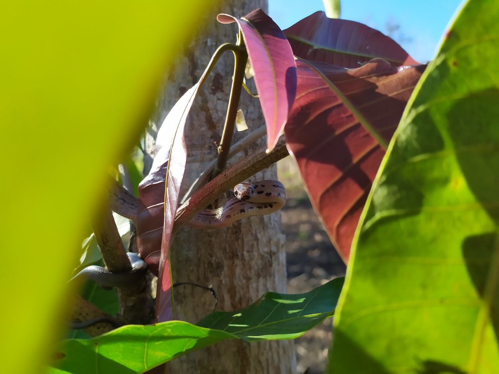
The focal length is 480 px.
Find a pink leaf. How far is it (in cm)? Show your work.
Location: (156, 205)
Edges: (156, 319), (188, 90)
Size in pixels = √((188 - 156)² + (319 - 90)²) = 231 px
Real size ≈ 15.4 cm
Distance = focal length · real size / size in pixels = 480 · 15.4 / 231 = 32.0 cm
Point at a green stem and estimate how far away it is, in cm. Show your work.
Location: (231, 108)
Edges: (215, 176), (243, 46)
Size in pixels = √((243 - 215)² + (176 - 46)²) = 133 px
Real size ≈ 9.6 cm
Distance = focal length · real size / size in pixels = 480 · 9.6 / 133 = 34.6 cm
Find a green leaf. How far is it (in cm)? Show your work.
Location: (278, 313)
Edges: (197, 324), (337, 299)
Size in pixels = √((337 - 197)² + (324 - 299)²) = 142 px
Real size ≈ 9.5 cm
Distance = focal length · real size / size in pixels = 480 · 9.5 / 142 = 32.1 cm
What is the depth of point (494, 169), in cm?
17.6
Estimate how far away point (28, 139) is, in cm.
12.8
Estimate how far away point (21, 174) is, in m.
0.128
